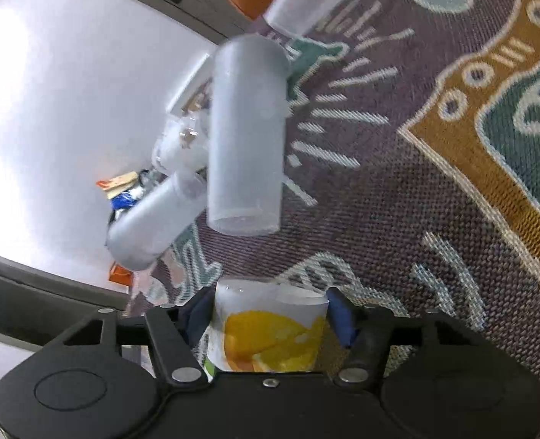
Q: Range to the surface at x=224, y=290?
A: 11.7 cm.
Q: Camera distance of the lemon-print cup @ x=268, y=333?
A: 10.7 cm.
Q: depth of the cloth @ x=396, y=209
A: 15.3 cm.
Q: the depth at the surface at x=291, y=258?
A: 20.5 cm.
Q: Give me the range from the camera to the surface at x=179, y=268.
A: 33.9 cm.
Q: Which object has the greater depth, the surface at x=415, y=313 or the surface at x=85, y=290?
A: The surface at x=85, y=290.
